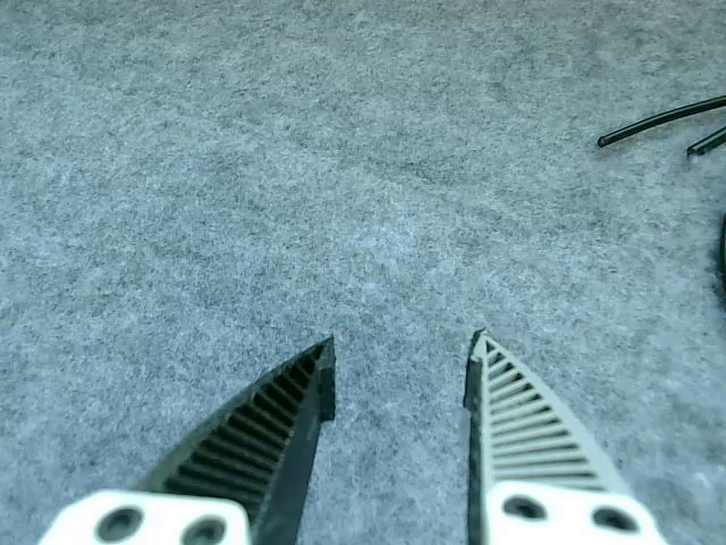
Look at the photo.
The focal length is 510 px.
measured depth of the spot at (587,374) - 6.2 in
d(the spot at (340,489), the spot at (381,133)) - 5.4 in
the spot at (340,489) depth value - 6.0 in
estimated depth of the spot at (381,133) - 8.4 in
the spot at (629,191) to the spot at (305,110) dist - 5.3 in
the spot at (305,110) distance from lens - 8.9 in
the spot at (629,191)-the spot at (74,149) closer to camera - The spot at (629,191)
